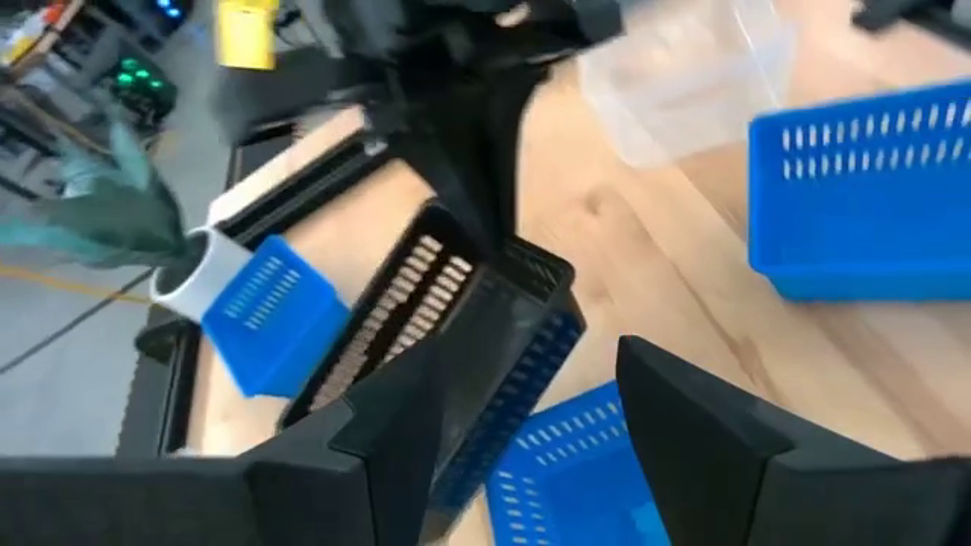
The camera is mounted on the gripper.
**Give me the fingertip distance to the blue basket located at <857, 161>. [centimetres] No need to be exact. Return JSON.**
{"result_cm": 30}

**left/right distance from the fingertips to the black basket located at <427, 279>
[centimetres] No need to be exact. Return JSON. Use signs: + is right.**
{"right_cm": -4}

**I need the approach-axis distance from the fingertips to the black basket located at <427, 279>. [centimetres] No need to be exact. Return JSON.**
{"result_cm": 12}

